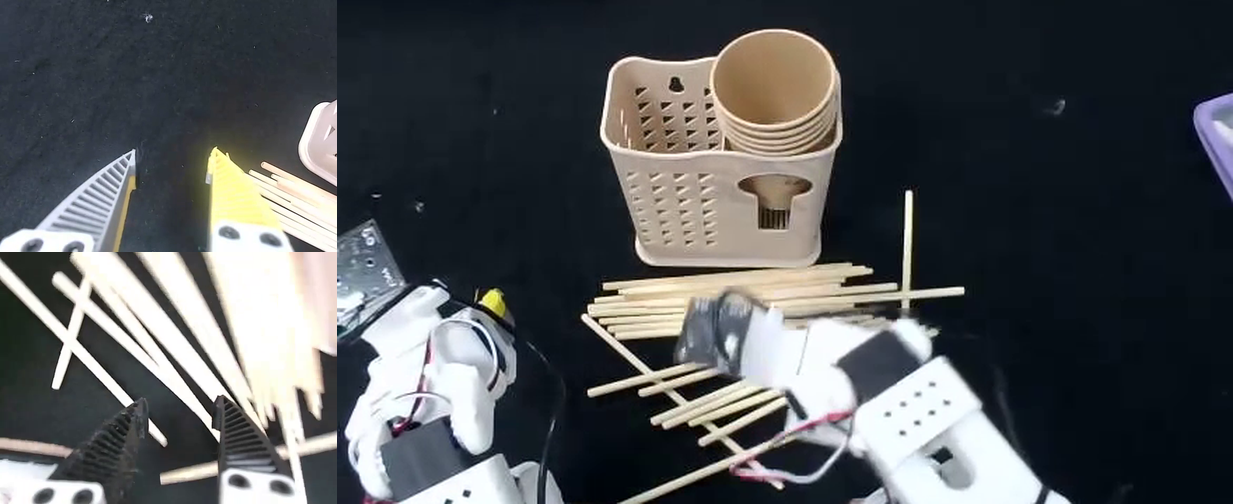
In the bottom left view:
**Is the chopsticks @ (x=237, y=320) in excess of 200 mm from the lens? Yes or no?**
no

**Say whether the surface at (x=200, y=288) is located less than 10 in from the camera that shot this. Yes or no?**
yes

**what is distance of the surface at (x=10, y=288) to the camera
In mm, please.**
128 mm

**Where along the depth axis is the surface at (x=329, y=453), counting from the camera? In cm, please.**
19.5 cm

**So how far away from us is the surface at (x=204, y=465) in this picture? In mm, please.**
178 mm

